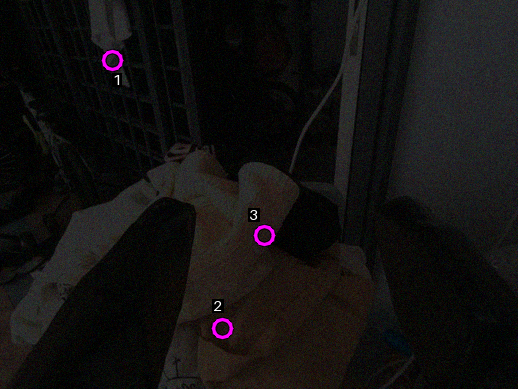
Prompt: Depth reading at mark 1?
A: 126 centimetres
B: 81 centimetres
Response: A

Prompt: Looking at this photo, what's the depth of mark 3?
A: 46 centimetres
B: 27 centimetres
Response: B

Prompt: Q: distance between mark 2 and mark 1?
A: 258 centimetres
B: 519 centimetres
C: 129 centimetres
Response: C

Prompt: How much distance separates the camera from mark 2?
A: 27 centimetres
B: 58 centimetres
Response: A

